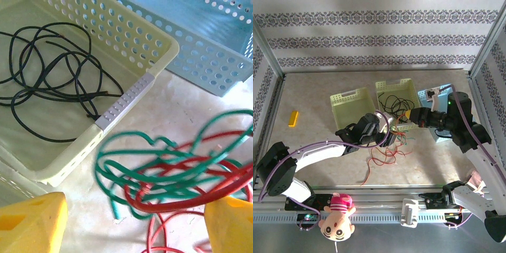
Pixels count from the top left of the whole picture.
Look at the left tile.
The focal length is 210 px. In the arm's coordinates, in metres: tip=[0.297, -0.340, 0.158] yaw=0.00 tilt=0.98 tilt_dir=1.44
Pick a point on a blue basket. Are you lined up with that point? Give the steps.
Blue basket: pixel (222, 53)
Spot straight below the gripper: (108, 227)
Error right in the image ~ 0.119 m
Error up in the image ~ 0.191 m
Image right, in the arm's axes = (cos(yaw), sin(yaw)) = (cos(0.00), sin(0.00)) = (1.000, 0.000)
Image up, in the arm's axes = (-sin(yaw), cos(yaw)) = (0.000, 1.000)
Move = error right * image right + error up * image up = 0.119 * (1.000, 0.000) + 0.191 * (0.000, 1.000) = (0.119, 0.191) m
New position = tip + move = (0.297, -0.340) + (0.119, 0.191) = (0.416, -0.149) m
Distance to move = sqrt(0.119**2 + 0.191**2) = 0.225 m
Lined up (within 0.02 m)? 0.225 >= 0.02, so no
